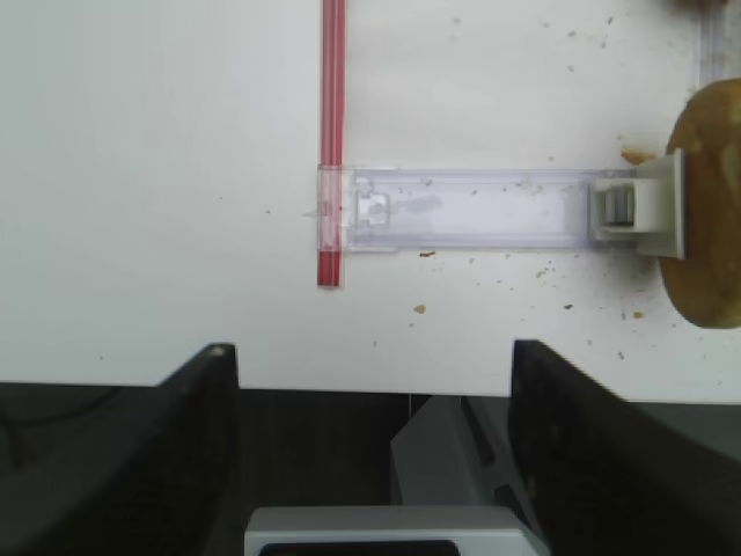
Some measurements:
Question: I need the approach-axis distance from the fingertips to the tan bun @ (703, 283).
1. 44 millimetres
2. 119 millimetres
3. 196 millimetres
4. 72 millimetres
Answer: 4. 72 millimetres

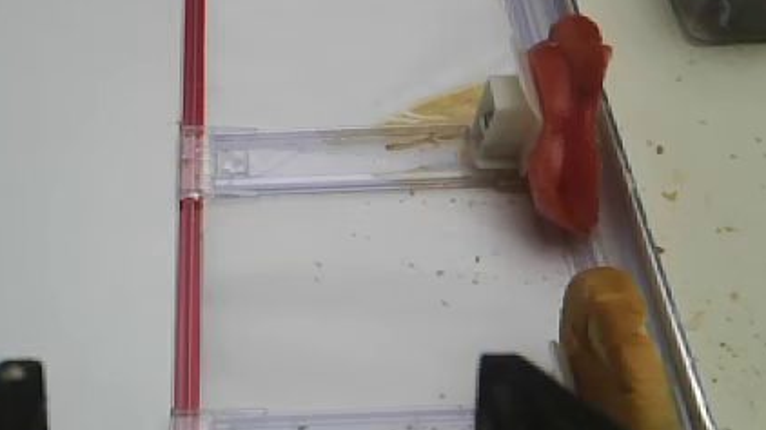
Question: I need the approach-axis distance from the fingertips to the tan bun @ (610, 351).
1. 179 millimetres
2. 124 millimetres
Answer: 2. 124 millimetres

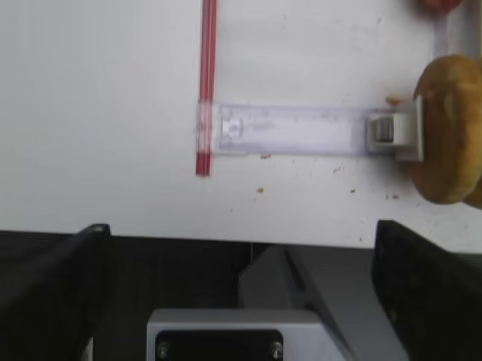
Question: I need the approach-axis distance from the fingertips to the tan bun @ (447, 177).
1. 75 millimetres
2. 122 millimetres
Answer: 1. 75 millimetres

